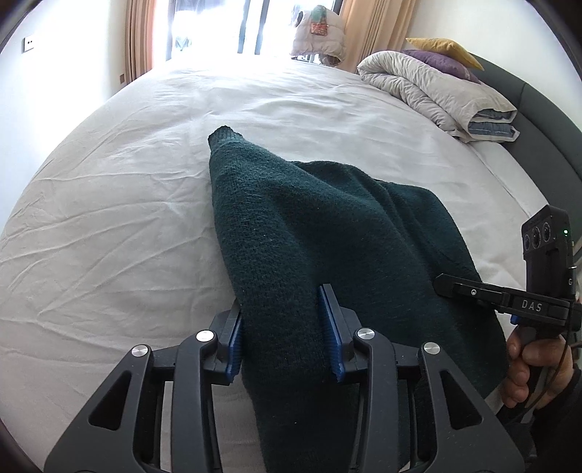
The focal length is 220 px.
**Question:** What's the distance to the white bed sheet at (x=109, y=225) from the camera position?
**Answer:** Approximately 12.3 cm.

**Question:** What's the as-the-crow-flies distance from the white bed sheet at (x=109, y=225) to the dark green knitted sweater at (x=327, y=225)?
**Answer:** Close to 15.2 cm.

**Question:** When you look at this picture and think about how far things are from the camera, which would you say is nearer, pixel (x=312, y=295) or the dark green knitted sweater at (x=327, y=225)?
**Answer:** Pixel (x=312, y=295) is in front.

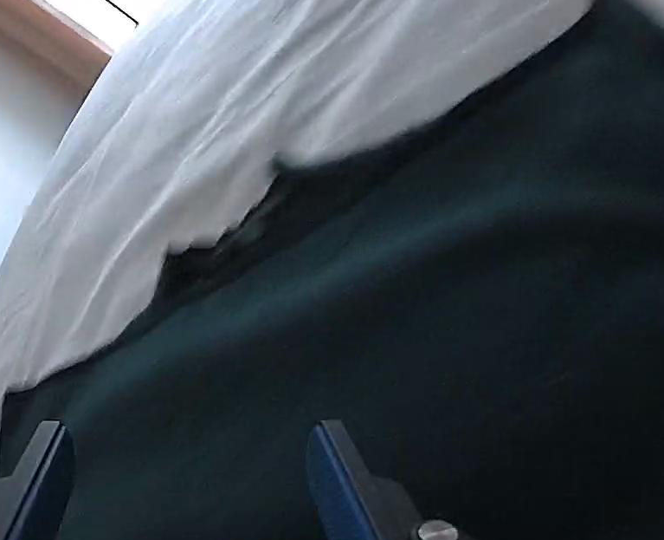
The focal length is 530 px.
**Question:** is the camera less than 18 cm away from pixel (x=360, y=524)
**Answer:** yep

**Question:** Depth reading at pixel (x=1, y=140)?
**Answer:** I'd estimate 189.7 cm.

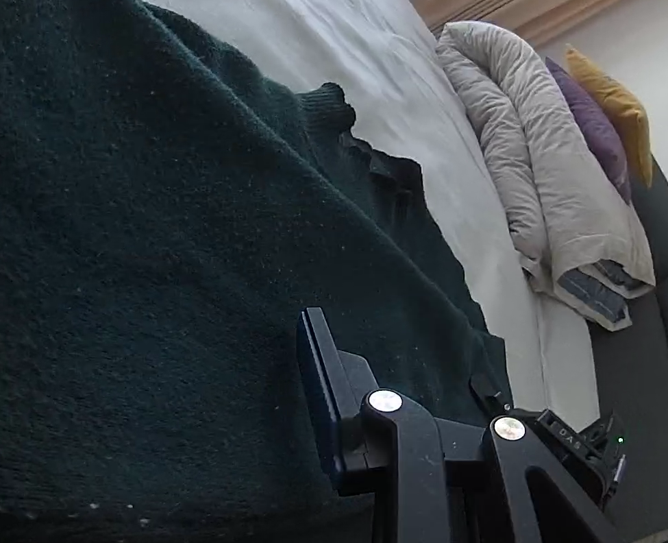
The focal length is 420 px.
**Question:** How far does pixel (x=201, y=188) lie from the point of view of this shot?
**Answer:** I'd estimate 11.8 cm.

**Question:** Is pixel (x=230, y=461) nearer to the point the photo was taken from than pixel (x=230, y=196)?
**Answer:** yep

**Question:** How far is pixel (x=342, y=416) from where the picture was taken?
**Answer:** 9.0 cm or so.

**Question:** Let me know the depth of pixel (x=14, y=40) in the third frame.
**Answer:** Around 7.4 cm.

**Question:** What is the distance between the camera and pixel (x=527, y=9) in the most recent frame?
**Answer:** It's 230.7 cm away.

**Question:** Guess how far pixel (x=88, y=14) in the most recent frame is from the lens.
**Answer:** Roughly 9.5 cm.

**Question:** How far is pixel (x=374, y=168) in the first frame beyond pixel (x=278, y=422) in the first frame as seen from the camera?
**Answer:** 19.2 cm more distance.

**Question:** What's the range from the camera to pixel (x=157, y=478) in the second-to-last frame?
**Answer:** Roughly 20.2 cm from the viewpoint.

